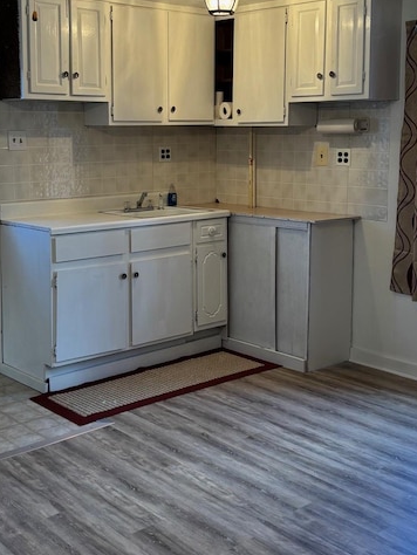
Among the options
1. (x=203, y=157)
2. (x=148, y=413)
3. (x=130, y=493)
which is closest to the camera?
(x=130, y=493)

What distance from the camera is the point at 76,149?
16.2ft

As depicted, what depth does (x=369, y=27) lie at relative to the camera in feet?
14.5

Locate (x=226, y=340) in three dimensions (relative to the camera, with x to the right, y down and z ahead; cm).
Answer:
(12, 43, 534)

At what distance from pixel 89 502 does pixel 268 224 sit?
232 centimetres

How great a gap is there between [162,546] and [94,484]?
0.57 m

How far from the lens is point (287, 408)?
426 centimetres

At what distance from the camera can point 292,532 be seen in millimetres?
3013

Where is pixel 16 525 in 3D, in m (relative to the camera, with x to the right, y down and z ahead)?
(-0.74, 0.95, 3.01)

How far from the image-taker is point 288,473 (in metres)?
3.50

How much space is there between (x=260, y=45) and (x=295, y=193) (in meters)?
1.05

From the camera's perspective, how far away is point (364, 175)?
490cm

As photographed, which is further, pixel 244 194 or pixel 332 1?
pixel 244 194

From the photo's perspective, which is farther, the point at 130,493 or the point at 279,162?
the point at 279,162

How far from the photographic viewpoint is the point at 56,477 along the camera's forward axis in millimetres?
3406

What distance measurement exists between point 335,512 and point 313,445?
24.9 inches

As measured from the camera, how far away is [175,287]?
16.1 ft

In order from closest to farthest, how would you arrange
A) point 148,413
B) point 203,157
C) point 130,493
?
point 130,493 → point 148,413 → point 203,157

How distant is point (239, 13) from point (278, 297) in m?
1.97

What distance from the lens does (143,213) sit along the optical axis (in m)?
5.02

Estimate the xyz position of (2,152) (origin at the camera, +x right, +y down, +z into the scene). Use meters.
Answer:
(-1.27, -0.77, 4.59)

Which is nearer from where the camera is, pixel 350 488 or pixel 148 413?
pixel 350 488

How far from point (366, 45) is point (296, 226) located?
1162 mm
